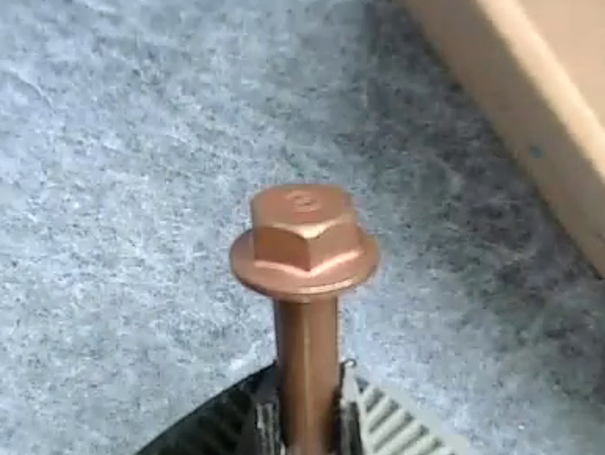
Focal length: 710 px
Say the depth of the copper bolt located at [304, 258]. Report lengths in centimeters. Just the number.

9.9

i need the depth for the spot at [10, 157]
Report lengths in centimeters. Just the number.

15.6

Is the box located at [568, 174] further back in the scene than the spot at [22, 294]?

no

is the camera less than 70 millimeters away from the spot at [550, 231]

no

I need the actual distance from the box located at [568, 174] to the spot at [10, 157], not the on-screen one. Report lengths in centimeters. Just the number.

11.4

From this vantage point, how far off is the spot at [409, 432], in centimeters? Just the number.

10.7

